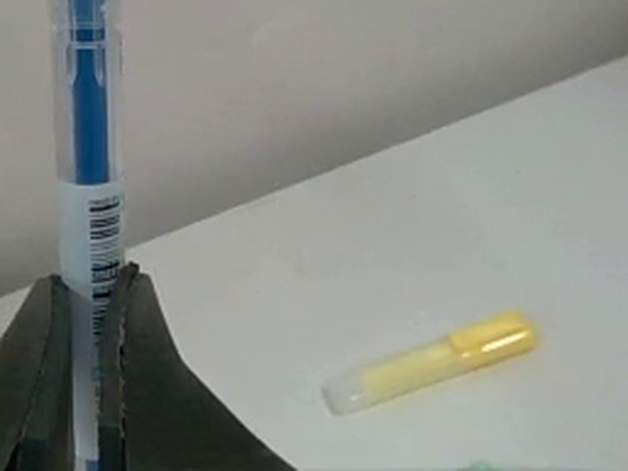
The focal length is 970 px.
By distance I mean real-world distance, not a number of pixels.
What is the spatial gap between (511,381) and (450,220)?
144 mm

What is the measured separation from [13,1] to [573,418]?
16.63 inches

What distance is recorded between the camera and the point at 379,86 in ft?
2.481

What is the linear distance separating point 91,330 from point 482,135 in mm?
634

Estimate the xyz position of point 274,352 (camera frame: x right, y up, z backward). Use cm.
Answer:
(-2.6, -7.1, -60.3)

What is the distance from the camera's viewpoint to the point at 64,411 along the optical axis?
3.81 inches

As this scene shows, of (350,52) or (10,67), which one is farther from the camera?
(350,52)

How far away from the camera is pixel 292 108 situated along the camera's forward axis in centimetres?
74.0

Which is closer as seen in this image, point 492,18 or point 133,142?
point 133,142

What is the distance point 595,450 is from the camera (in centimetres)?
51.5

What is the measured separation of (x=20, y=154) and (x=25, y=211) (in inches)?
1.92

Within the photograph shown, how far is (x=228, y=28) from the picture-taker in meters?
0.686

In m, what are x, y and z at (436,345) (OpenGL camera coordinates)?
(0.067, -0.062, -0.577)

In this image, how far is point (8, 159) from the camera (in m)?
0.681

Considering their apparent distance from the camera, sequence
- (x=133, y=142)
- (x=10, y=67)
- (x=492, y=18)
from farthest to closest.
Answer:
(x=492, y=18)
(x=133, y=142)
(x=10, y=67)

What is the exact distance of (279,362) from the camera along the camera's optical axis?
0.597 meters

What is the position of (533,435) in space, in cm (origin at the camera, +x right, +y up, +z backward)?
(10.9, -10.1, -52.7)

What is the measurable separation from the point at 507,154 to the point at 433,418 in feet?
0.769

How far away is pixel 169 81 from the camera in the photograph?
0.692m

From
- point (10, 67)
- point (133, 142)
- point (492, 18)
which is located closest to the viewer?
point (10, 67)

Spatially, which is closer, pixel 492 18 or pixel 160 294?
pixel 160 294

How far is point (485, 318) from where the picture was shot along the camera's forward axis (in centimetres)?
59.4

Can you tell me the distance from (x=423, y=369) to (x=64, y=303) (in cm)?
45.2
